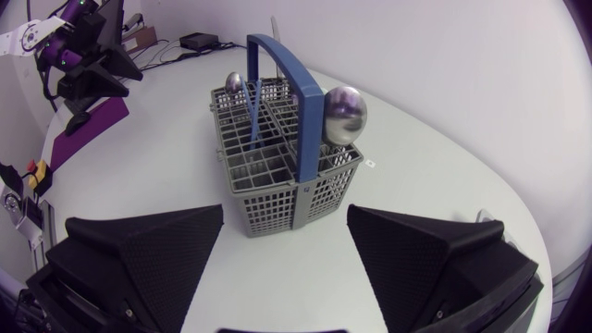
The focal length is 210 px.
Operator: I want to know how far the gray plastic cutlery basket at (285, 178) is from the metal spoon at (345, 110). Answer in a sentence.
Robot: The distance separating the gray plastic cutlery basket at (285, 178) and the metal spoon at (345, 110) is roughly 0.092 meters.
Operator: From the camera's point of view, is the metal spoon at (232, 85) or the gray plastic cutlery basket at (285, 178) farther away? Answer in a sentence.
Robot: Of the gray plastic cutlery basket at (285, 178) and the metal spoon at (232, 85), the one with the larger depth is the metal spoon.
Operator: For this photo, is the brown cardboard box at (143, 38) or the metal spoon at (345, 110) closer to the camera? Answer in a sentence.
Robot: Between the brown cardboard box at (143, 38) and the metal spoon at (345, 110), the one that comes first in depth is the metal spoon.
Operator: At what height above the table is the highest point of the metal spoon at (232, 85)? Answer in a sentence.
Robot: Measured up from the table, the highest point of the metal spoon at (232, 85) is at 0.144 meters.
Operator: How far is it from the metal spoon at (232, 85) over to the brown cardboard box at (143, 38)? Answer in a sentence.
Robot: The segment joining the metal spoon at (232, 85) and the brown cardboard box at (143, 38) has a length of 2.082 meters.
